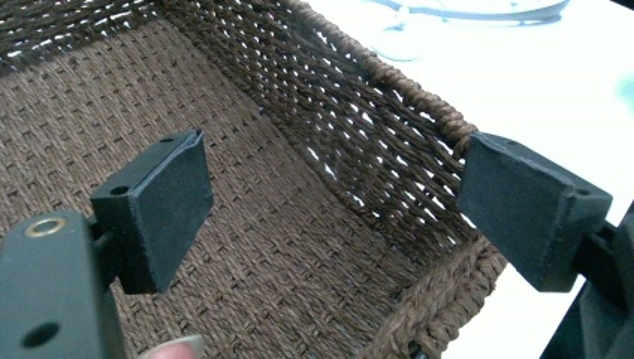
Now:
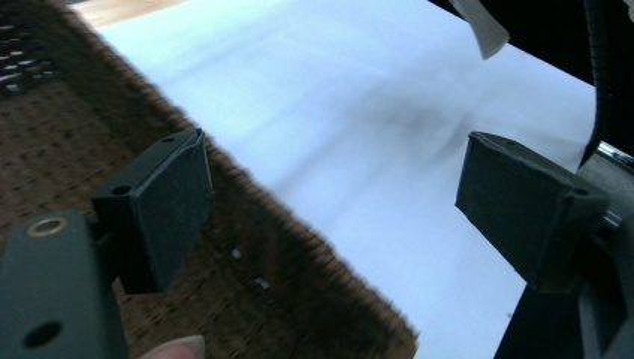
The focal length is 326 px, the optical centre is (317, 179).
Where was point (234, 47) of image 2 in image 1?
out of view
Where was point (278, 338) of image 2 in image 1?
[368, 243]
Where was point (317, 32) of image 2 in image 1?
out of view
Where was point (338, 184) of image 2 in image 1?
hidden
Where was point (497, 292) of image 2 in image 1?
hidden
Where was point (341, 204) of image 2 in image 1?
hidden
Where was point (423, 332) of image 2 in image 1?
hidden
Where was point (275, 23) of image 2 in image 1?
out of view
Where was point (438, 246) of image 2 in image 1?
hidden
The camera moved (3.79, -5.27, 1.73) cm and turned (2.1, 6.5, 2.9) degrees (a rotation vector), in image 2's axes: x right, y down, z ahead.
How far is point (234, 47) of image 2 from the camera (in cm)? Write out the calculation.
Same point in image 1: out of view, so can't triangulate
Depth by eye ~ 39.1 cm
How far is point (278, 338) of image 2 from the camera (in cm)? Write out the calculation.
Same point in image 1: (368, 243)
Lens distortion: small
Without the rotation = (368, 243) rotated by (-2.1, -6.5, -2.9) degrees = (334, 253)
Disparity in y = 253 - 338 = -85 px
Pixels from centre = 253 - 179 = 74 px
Depth = (focal length * move down - pixels from centre * move ahead) / disparity = (326 * (-5.27) - 74 * 1.73) / (-85) = (-1718.02 - 128.02) / (-85) = -1846.04 / (-85) = 21.7 cm
